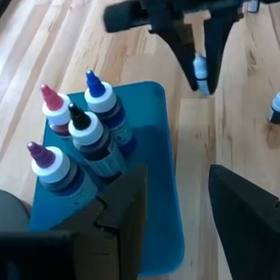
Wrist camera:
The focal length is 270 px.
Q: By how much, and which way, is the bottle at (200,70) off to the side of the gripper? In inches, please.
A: Right 1.3 inches.
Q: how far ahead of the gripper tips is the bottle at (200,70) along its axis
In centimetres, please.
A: Approx. 19.1 centimetres.
